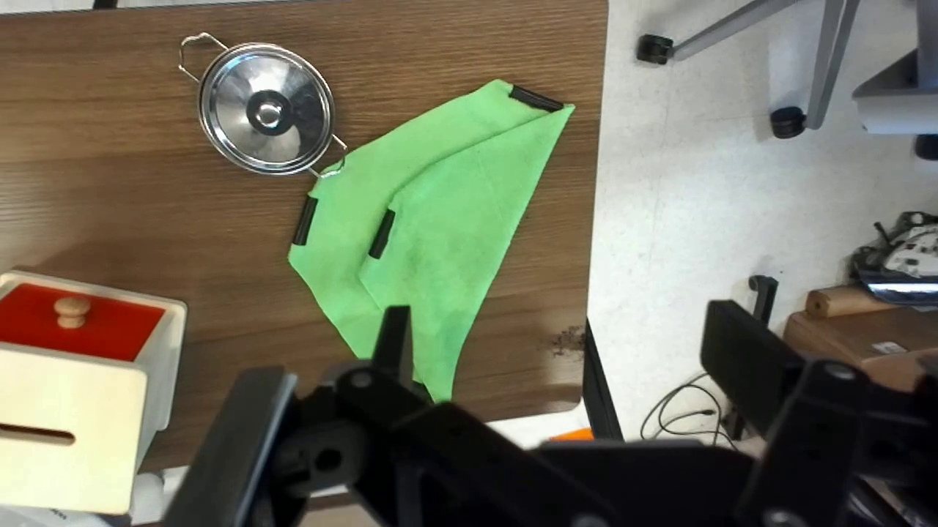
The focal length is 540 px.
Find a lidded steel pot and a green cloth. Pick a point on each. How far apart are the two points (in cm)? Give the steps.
Lidded steel pot: at (267, 110), depth ~ 41.8 cm
Green cloth: at (454, 234), depth ~ 50.5 cm
Difference in the image plane ~ 17.0 cm
Depth difference = 50.5 - 41.8 = 8.7 cm
Distance = sqrt(difference in the image plane**2 + depth difference**2) = sqrt(17.0**2 + 8.7**2) = 19.1 cm
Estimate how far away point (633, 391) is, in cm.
141.5
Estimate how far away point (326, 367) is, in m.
0.56
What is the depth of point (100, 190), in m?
0.45
